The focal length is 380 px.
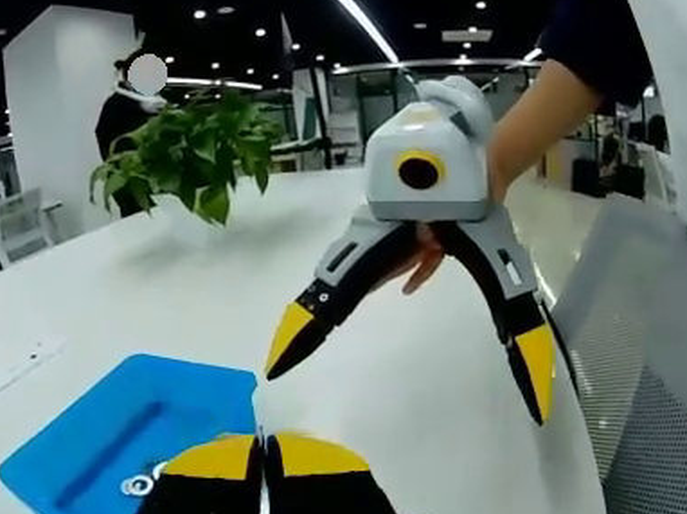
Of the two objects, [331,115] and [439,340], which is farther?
[331,115]

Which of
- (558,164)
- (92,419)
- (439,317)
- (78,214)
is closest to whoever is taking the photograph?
(92,419)

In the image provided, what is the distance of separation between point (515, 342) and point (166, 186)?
0.631 metres

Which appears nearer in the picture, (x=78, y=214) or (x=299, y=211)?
(x=299, y=211)

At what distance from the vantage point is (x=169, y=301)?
51.2cm

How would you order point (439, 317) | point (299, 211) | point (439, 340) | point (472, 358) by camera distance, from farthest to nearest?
point (299, 211)
point (439, 317)
point (439, 340)
point (472, 358)

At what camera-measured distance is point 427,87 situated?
0.738 feet

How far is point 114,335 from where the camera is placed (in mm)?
413

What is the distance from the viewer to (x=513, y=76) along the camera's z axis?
528.3 centimetres

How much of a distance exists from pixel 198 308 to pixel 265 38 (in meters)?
5.182

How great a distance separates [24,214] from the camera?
2053 millimetres

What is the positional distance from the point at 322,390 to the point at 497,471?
0.167m

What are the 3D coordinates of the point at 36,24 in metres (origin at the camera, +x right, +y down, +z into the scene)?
(-2.644, -2.233, 2.123)

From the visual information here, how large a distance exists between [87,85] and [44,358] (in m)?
3.305

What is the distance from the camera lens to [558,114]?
27.1cm

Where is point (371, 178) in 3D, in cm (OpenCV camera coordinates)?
(1.8, -4.7, 22.7)

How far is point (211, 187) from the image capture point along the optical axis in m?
0.669

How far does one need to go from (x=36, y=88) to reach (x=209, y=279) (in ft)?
11.134

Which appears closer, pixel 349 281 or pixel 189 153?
pixel 349 281

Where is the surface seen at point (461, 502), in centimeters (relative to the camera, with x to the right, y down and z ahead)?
(8.4, 15.2, 19.8)

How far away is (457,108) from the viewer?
0.208 metres

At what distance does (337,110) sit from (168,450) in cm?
616.1

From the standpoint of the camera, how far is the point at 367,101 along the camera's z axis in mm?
5776
